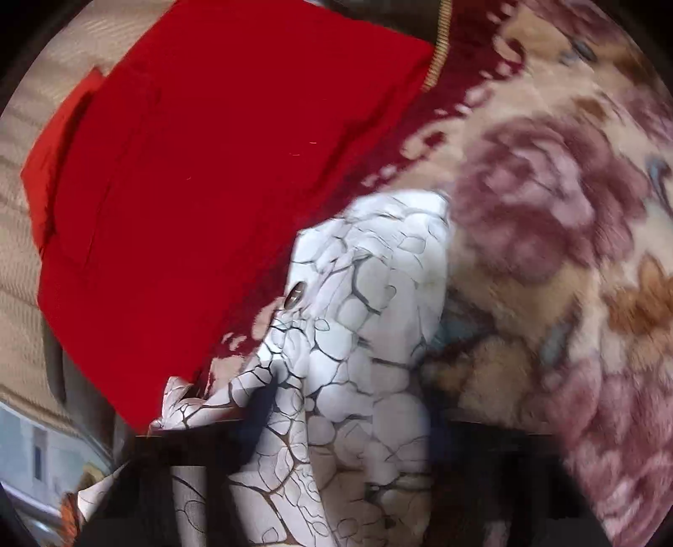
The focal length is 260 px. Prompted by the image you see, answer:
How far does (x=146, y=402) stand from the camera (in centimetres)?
32.9

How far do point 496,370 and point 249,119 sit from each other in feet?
0.91

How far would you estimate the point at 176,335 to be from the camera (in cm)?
27.5

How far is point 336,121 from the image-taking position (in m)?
0.22

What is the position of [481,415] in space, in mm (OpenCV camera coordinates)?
(64, 54, 96)

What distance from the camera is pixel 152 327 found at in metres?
0.27

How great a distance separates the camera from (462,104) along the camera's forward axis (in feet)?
0.59

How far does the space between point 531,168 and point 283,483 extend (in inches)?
9.17

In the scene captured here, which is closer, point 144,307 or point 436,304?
point 436,304

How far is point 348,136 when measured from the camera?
0.752ft

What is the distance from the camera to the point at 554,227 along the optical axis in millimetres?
100

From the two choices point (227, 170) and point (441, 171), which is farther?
point (227, 170)

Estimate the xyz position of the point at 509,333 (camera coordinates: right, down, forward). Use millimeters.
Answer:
(79, 17, 102)

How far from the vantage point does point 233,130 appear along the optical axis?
197 millimetres

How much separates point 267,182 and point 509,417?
0.27m

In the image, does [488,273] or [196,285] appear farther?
[196,285]

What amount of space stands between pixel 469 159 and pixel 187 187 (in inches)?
10.12

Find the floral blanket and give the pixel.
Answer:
(568,211)
